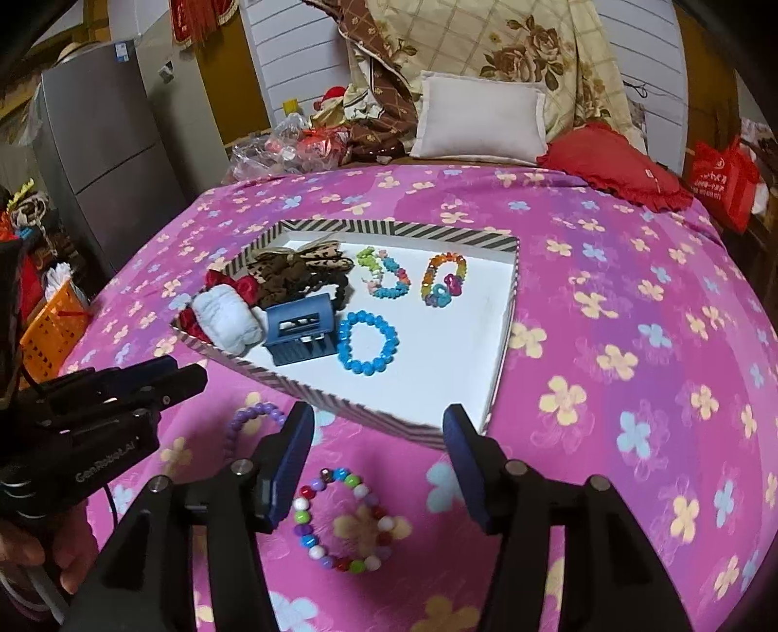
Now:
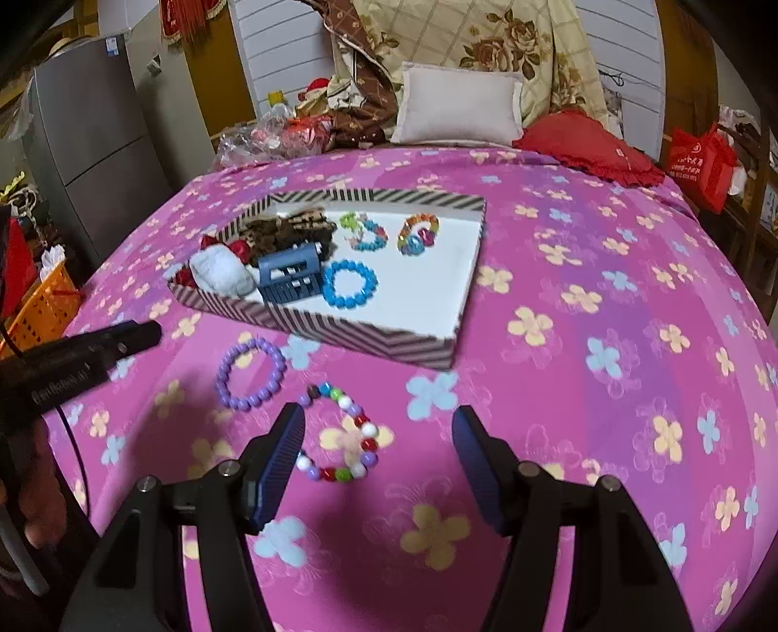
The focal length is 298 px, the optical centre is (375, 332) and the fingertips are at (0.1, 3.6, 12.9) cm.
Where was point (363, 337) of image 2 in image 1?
[382, 423]
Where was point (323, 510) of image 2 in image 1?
[335, 596]
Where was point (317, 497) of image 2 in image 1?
[330, 584]
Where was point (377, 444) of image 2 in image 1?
[393, 537]
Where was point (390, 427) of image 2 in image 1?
[407, 519]
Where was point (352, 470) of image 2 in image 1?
[366, 562]
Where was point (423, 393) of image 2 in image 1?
[444, 482]
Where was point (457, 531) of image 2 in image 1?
[467, 620]
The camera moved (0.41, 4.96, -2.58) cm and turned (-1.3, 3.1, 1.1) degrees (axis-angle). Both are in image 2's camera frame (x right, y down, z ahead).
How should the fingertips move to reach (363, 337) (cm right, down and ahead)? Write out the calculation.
In image 1: (382, 423)
Lens distortion: small
With the camera's turn undone = (382, 423) rotated by (1.3, -3.1, -1.1) degrees = (368, 416)
Parallax in y = 416 - 337 = 79 px
Pixels from centre = 416 - 332 = 84 px
Depth = (focal length * move down - pixels from centre * move ahead) / parallax = (298 * 4.96 - 84 * (-2.58)) / 79 = (1478.08 - (-216.72)) / 79 = 1694.8 / 79 = 21.5 cm
Right of the camera = (x - centre x) * depth / focal length = (363 - 375) * 21.5 / 298 = -0.9 cm
Down from the camera = (y - centre y) * depth / focal length = (337 - 332) * 21.5 / 298 = 0.4 cm
From the fingertips = (right, down, depth) - fingertips = (-0.9, 0.4, 21.5) - (0.1, 3.6, 12.9) = (-1.0, -3.2, 8.6) cm
Is that point where the fingertips would close? no
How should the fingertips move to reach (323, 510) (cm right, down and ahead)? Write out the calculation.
In image 1: (335, 596)
Lens distortion: too large to triangulate
Depth by eye: about 15.3 cm
Right of the camera: about -3.1 cm
Down from the camera: about 10.6 cm
From the fingertips = (right, down, depth) - fingertips = (-3.1, 10.6, 15.3) - (0.1, 3.6, 12.9) = (-3.2, 7.0, 2.4) cm
Is that point where the fingertips would close? no
